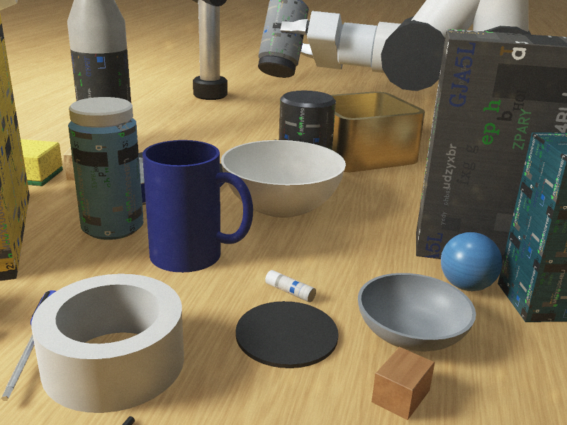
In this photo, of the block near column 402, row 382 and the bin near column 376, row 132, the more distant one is the bin.
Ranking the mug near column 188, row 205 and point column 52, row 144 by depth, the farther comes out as point column 52, row 144.
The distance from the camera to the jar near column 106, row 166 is 610 mm.
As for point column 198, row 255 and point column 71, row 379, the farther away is point column 198, row 255.
